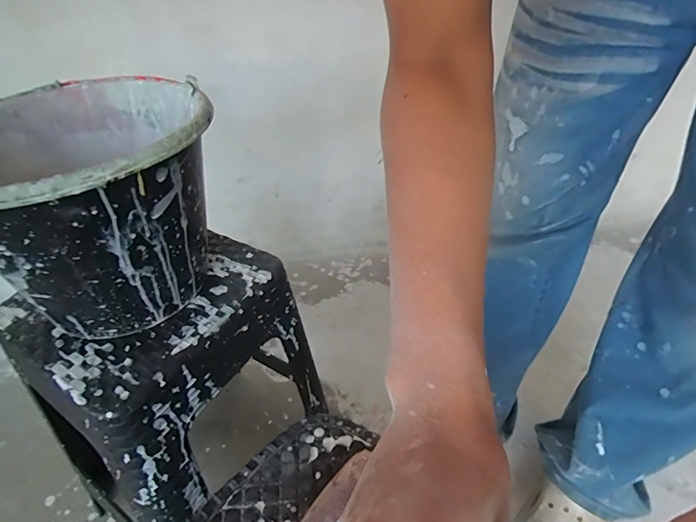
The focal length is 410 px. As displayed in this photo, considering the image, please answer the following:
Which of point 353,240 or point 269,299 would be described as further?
point 353,240

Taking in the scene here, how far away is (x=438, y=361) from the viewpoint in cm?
23.6

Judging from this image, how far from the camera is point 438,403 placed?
223 millimetres

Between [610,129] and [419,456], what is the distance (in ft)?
1.46

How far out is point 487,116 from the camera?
0.30 m

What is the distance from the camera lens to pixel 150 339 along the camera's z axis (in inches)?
16.44

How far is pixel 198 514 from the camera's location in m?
0.29

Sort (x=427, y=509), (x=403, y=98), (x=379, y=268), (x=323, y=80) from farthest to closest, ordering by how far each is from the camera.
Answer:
(x=379, y=268)
(x=323, y=80)
(x=403, y=98)
(x=427, y=509)

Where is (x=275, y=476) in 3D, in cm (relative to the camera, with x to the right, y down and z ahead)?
(-5.7, 16.8, 31.5)

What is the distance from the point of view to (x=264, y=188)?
0.97 metres

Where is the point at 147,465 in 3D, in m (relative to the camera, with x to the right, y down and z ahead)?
(-0.202, 0.205, 0.390)

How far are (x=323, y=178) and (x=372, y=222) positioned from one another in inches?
8.82

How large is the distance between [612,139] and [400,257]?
14.28 inches

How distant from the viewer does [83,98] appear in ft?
1.49

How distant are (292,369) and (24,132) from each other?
22.14 inches

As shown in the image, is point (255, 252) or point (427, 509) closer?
point (427, 509)

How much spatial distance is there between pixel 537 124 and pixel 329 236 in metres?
0.74

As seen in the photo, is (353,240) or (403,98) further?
(353,240)

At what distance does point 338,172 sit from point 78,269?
0.84 metres

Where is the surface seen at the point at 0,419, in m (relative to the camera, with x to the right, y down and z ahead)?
(-0.783, 0.358, 0.843)

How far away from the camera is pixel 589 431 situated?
0.60 metres

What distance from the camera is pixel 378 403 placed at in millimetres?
849

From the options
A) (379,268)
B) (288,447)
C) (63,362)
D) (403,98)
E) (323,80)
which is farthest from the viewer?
(379,268)
